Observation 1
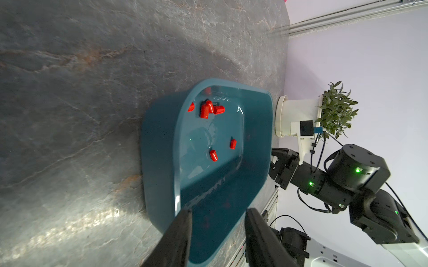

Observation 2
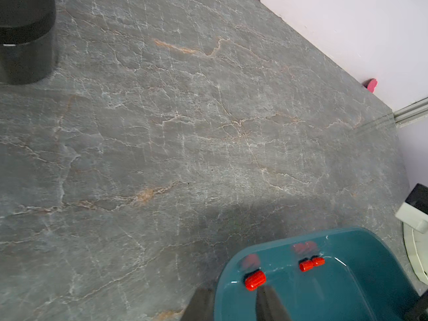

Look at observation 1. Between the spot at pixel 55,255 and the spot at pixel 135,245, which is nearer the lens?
The spot at pixel 55,255
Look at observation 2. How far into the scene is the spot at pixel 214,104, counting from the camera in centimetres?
Approx. 28.6 centimeters
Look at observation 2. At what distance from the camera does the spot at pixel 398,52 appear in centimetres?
Approx. 50.8 centimeters
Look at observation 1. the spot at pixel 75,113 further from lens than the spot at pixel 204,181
No
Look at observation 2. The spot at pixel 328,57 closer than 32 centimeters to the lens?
No
